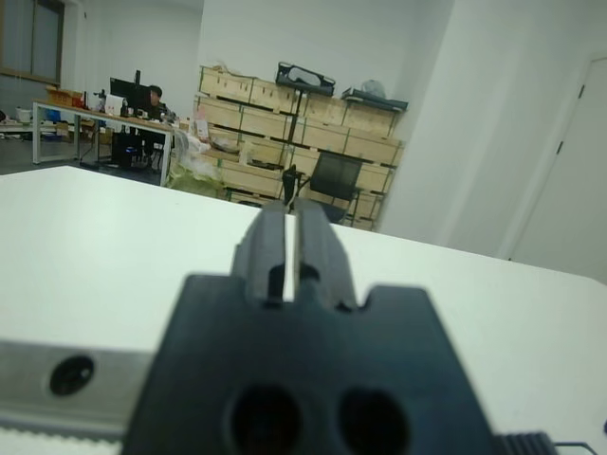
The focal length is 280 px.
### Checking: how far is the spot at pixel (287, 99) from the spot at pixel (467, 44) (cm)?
About 154.7 cm.

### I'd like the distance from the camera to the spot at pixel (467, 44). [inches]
About 82.2 in.

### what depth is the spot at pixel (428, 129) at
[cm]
About 234.6 cm.

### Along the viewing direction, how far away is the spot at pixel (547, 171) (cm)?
About 208.1 cm.

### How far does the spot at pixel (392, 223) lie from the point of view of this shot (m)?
About 2.639 m.

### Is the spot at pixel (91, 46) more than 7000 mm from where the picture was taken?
No.

